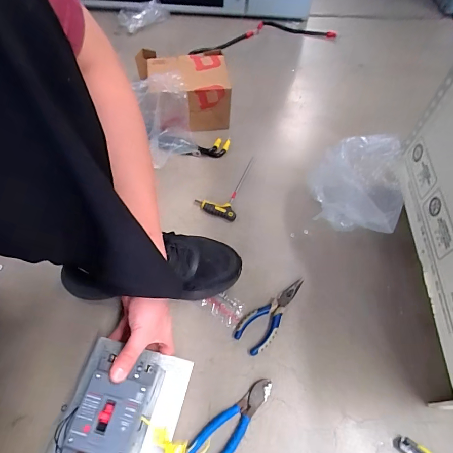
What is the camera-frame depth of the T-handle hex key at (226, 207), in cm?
70.1
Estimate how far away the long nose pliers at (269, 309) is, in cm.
56.3
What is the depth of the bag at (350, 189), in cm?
62.0
